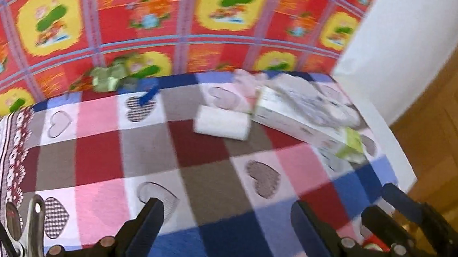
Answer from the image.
Question: What is the length of the white folded tissue wad located at [223, 123] at its widest or tallest, whichever is longer? Round it.
Answer: Around 0.08 m

Question: Give the depth of the green crumpled wrapper located at [109, 77] relative to the camera. Round it.
Answer: Around 0.28 m

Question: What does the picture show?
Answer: A table with a checked, heart-patterned cloth holds a few small items in front of a bright red patterned covering, with dark gripper fingers at the bottom edge.

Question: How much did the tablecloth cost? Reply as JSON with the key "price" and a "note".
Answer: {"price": null, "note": "The photo can't show what the tablecloth cost."}

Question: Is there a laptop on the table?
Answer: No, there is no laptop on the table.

